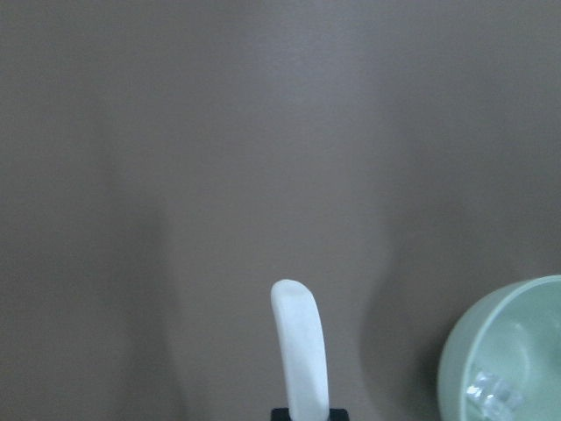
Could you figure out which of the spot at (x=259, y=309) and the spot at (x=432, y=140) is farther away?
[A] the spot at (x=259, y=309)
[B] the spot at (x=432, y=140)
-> [B] the spot at (x=432, y=140)
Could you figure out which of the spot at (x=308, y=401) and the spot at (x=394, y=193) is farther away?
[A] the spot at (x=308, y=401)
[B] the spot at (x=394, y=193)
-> [B] the spot at (x=394, y=193)
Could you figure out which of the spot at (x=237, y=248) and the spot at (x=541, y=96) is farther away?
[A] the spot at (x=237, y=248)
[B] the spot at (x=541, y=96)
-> [B] the spot at (x=541, y=96)
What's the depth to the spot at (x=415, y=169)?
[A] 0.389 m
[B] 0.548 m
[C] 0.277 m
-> [C] 0.277 m
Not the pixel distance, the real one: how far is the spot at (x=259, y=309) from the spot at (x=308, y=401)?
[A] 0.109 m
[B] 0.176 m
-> [A] 0.109 m
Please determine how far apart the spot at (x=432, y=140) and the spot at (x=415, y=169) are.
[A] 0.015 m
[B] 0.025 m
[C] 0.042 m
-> [B] 0.025 m
